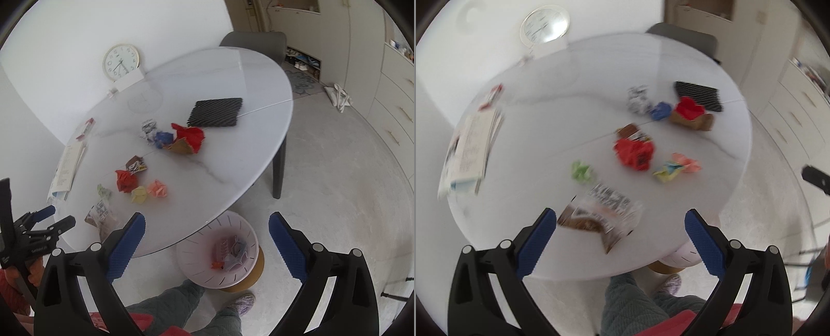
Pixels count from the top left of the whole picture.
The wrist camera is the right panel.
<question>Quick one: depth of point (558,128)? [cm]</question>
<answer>33.9cm</answer>
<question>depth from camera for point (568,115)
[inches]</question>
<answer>14.1in</answer>
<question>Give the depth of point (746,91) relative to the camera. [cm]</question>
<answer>127.3cm</answer>
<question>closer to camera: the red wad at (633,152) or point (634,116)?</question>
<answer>The red wad at (633,152)</answer>
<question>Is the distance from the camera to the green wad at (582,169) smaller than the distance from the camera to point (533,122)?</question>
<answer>Yes</answer>
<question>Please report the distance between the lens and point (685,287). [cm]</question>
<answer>72.8cm</answer>
